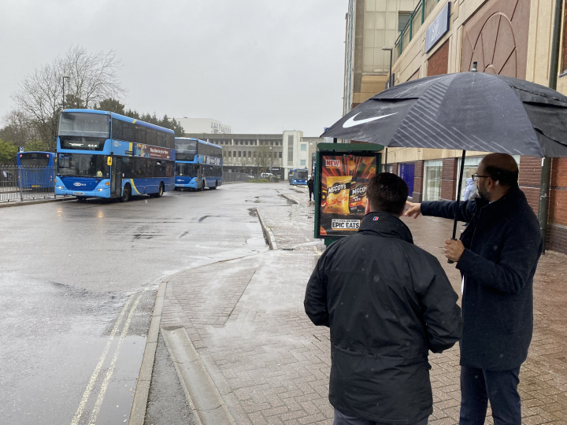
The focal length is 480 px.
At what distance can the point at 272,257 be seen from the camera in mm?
10104

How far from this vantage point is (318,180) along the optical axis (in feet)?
29.8

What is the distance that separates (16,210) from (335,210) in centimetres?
1681

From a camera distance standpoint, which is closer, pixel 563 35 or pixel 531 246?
pixel 531 246

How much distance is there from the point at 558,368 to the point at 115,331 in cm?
471

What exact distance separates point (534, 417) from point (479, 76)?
2.49 meters

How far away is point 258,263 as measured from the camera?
9.44 metres

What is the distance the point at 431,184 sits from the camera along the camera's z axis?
74.0ft

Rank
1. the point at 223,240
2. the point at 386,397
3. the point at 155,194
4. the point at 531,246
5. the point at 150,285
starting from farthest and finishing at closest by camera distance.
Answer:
1. the point at 155,194
2. the point at 223,240
3. the point at 150,285
4. the point at 531,246
5. the point at 386,397

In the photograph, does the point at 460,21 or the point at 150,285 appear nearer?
the point at 150,285

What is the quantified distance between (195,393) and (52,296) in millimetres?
4101

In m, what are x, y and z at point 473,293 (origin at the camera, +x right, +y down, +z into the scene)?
(1.10, 0.47, 2.72)

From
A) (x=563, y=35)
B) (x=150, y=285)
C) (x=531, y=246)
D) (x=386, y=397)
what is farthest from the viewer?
(x=563, y=35)

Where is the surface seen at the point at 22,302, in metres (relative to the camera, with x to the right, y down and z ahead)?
(-3.61, 1.25, 6.69)

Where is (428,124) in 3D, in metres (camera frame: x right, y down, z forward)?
(0.77, -0.46, 2.49)

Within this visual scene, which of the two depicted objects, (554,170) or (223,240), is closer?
(554,170)

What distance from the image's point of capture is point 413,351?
85.6 inches

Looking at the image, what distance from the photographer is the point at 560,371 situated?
13.9 feet

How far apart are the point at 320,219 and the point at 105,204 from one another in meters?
18.3

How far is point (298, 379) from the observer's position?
4138mm

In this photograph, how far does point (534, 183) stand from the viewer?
11.3 metres

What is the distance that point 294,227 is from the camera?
15918 millimetres

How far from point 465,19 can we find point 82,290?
51.7ft
